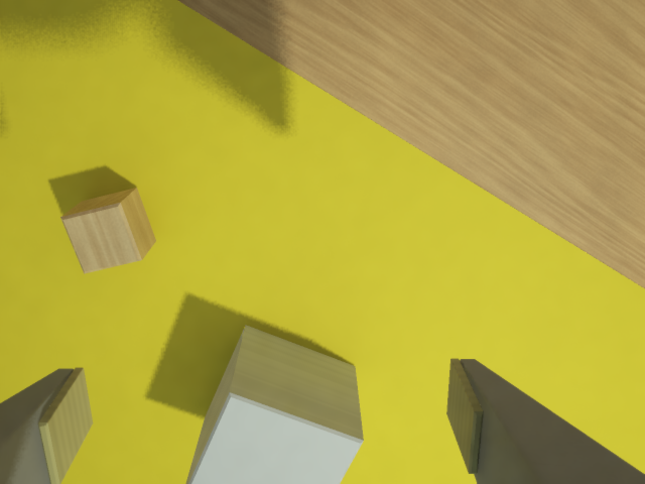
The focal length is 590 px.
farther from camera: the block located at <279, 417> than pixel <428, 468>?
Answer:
no
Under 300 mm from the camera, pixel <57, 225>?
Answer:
yes
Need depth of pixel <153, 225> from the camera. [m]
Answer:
That's 0.254 m.
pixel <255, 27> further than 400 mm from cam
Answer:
no
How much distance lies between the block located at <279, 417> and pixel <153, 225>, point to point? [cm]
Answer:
It's about 9.7 cm.
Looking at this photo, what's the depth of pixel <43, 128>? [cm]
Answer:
It's 23.9 cm away.
